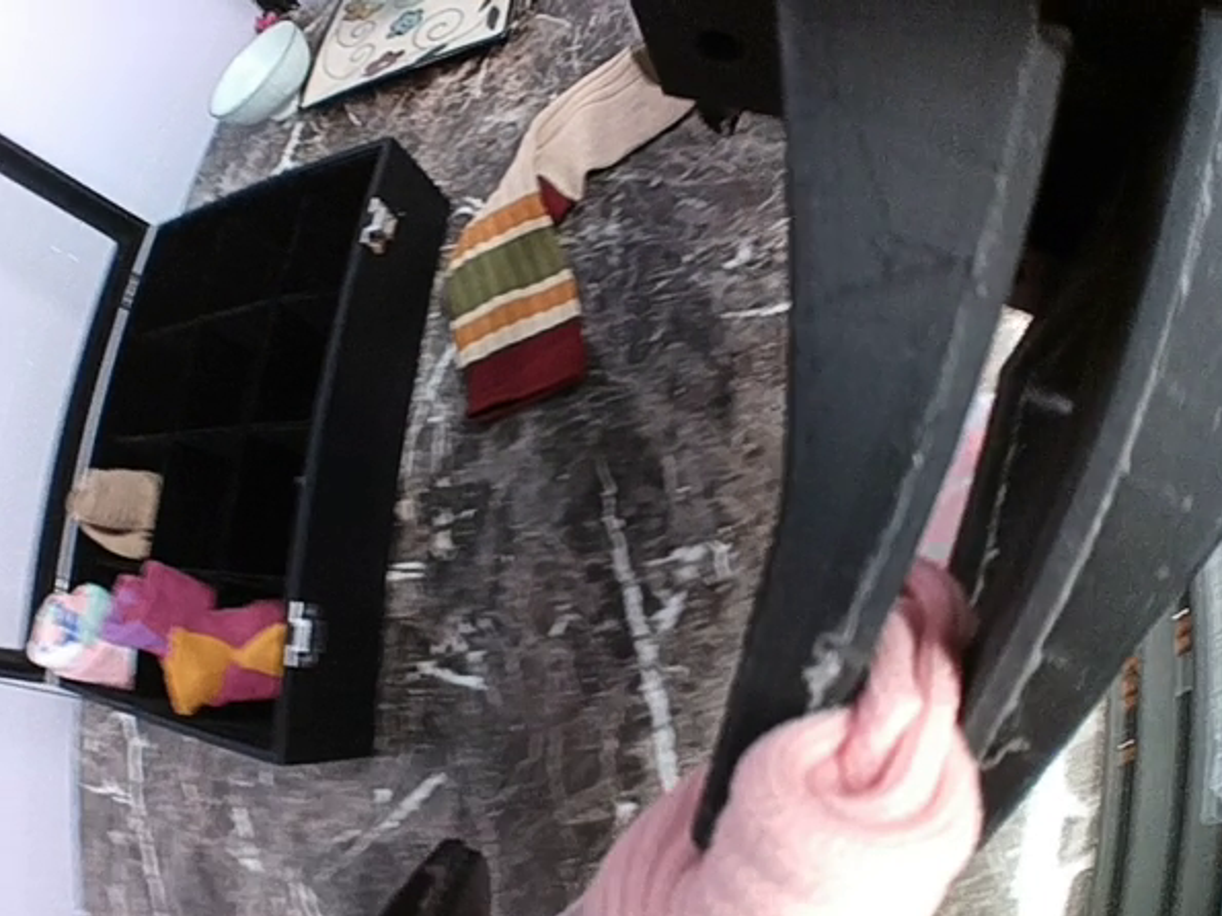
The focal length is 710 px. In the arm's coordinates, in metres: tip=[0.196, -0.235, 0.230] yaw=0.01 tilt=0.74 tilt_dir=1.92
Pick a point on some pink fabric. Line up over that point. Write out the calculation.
Pink fabric: at (853, 816)
Where the gripper would land: (784, 742)
Gap right in the picture ≈ 0.029 m
Gap up in the picture ≈ 0.018 m, after correcting for the viewing angle (in raw pixels, the point is below the landing spot)
Picture right, in the arm's axes = (cos(yaw), sin(yaw)) = (cos(0.01), sin(0.01)) = (1.000, 0.010)
Picture up, in the arm's axes = (-sin(yaw), cos(yaw)) = (-0.010, 1.000)
Move = gap right · picture right + gap up · picture up = 0.029 · (1.000, 0.010) + 0.018 · (-0.010, 1.000) = (0.029, 0.018) m
New position = tip + move = (0.196, -0.235) + (0.029, 0.018) = (0.225, -0.217) m
Length of the move = √(0.029² + 0.018²) = 0.034 m
Already lined up (within 0.02 m)? 0.034 ≥ 0.02, so no
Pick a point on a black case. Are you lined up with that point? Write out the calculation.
Black case: at (259, 354)
Where the gripper would land: (784, 742)
Gap right in the picture ≈ -0.284 m
Gap up in the picture ≈ 0.214 m
Picture right, in the arm's axes = (cos(yaw), sin(yaw)) = (cos(0.01), sin(0.01)) = (1.000, 0.010)
Picture up, in the arm's axes = (-sin(yaw), cos(yaw)) = (-0.010, 1.000)
Move = gap right · picture right + gap up · picture up = -0.284 · (1.000, 0.010) + 0.214 · (-0.010, 1.000) = (-0.286, 0.211) m
New position = tip + move = (0.196, -0.235) + (-0.286, 0.211) = (-0.090, -0.024) m
Length of the move = √((-0.286)² + 0.211²) = 0.355 m
Lined up (within 0.02 m)? 0.355 ≥ 0.02, so no
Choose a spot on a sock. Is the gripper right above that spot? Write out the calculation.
Sock: at (510, 288)
Where the gripper would land: (784, 742)
Gap right in the picture ≈ -0.136 m
Gap up in the picture ≈ 0.245 m
Picture right, in the arm's axes = (cos(yaw), sin(yaw)) = (cos(0.01), sin(0.01)) = (1.000, 0.010)
Picture up, in the arm's axes = (-sin(yaw), cos(yaw)) = (-0.010, 1.000)
Move = gap right · picture right + gap up · picture up = -0.136 · (1.000, 0.010) + 0.245 · (-0.010, 1.000) = (-0.138, 0.244) m
New position = tip + move = (0.196, -0.235) + (-0.138, 0.244) = (0.058, 0.009) m
Length of the move = √((-0.138)² + 0.244²) = 0.280 m
Lined up (within 0.02 m)? 0.280 ≥ 0.02, so no
